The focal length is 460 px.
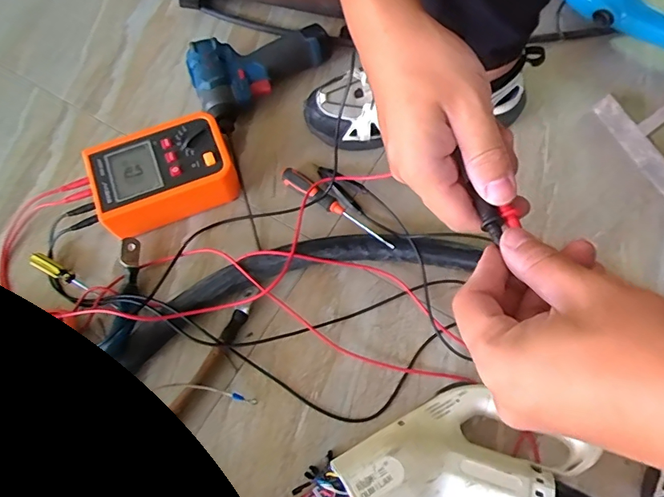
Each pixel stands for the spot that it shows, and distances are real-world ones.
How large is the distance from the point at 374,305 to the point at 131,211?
0.295 metres

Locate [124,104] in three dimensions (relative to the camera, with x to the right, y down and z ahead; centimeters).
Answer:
(-29.0, -20.2, 64.7)

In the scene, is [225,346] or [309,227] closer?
[225,346]

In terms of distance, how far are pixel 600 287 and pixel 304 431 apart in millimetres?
368

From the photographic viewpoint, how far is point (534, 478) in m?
0.401

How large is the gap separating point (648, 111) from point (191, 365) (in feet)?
2.212

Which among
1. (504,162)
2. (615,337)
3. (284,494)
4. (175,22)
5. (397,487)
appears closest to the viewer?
(615,337)

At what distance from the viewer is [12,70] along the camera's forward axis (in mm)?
686

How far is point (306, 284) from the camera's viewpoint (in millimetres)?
543

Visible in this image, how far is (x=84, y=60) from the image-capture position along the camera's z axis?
684mm

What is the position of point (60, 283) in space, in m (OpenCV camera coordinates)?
(-0.321, 0.041, 0.547)

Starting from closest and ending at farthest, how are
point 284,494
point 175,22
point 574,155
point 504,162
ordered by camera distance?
point 504,162 < point 284,494 < point 574,155 < point 175,22

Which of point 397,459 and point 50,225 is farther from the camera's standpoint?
point 50,225

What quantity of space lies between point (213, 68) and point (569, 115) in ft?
1.559

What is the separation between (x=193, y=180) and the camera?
1.735ft

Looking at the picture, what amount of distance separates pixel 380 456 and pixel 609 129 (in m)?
0.505

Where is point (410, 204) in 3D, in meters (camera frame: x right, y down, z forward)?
(0.098, -0.056, 0.577)

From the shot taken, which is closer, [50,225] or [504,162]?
[504,162]

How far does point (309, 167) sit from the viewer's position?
1.966 feet

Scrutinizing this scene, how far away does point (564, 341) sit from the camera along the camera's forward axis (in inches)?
7.18

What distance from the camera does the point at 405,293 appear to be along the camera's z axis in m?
0.530

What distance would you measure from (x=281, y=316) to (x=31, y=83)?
1.699 ft

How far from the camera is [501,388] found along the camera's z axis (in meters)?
0.193
